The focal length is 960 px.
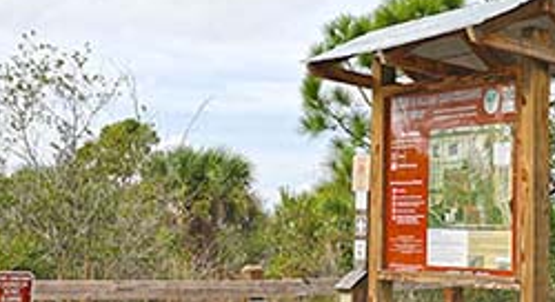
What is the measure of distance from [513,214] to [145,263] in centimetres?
526

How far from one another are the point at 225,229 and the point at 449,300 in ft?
17.2

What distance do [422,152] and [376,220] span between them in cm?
62

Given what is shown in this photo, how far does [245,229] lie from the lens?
14.8 metres

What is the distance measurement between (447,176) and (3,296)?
354cm

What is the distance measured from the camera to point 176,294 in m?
8.04

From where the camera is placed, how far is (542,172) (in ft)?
18.9

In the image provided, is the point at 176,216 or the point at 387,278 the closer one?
the point at 387,278

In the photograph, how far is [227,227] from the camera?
14.0 m

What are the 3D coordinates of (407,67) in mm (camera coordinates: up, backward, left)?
(579, -6635, -907)

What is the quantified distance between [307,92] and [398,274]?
22.3 feet

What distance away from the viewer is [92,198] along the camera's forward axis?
10.1 meters

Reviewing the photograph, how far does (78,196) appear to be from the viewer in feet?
33.2

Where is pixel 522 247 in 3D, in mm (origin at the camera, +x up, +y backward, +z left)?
(-590, -5729, -1499)

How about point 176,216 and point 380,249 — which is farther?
point 176,216

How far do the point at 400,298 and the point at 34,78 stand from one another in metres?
4.55

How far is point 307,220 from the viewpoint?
12369mm

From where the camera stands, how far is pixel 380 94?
6.96 meters

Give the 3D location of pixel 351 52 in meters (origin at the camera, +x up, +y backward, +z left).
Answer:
(0.69, -6.70, -0.52)

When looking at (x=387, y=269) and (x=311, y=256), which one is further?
(x=311, y=256)

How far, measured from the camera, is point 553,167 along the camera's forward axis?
9.59m
